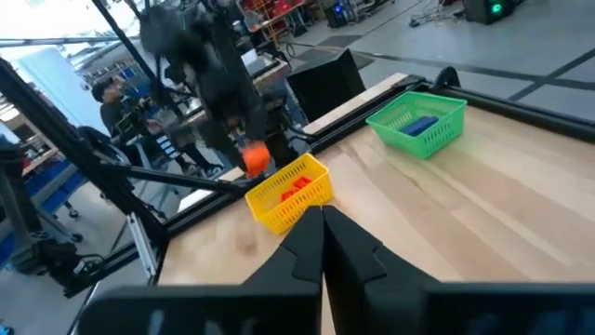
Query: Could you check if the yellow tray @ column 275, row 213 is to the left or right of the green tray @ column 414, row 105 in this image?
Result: left
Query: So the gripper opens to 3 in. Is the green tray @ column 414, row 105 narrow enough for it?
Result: nope
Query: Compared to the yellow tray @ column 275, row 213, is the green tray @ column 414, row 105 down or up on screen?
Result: up
